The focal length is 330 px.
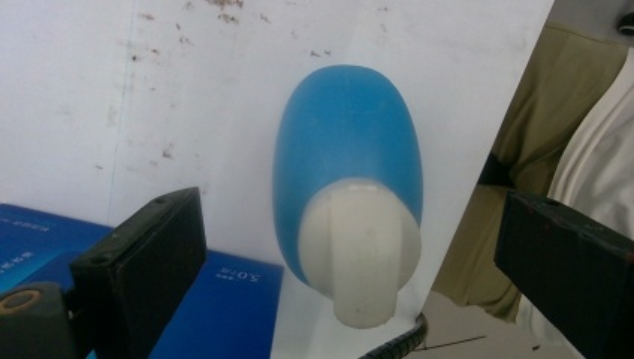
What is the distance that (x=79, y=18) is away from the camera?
0.781 feet

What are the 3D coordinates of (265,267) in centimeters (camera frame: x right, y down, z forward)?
(-4.5, 7.6, 28.5)

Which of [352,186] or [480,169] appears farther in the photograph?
[480,169]

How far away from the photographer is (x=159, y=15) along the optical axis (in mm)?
239

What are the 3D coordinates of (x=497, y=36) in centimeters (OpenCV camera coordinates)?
(13.8, -11.0, 24.8)

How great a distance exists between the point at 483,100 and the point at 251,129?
0.616ft

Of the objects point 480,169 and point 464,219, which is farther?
point 464,219

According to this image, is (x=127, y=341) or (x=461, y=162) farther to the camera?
(x=461, y=162)

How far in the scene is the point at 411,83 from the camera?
25.6 cm

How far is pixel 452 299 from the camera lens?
461 millimetres

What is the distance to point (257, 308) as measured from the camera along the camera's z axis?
231 mm

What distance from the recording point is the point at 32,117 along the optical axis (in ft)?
0.842

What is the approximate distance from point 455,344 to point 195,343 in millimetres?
1194

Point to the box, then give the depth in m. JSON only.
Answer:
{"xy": [225, 298], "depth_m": 0.233}

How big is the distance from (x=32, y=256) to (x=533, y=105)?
490mm

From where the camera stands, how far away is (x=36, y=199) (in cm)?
27.4

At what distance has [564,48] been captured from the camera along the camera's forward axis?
35.2 cm

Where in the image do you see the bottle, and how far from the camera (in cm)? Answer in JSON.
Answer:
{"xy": [347, 141], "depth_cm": 9.7}

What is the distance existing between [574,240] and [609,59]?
16.19 inches
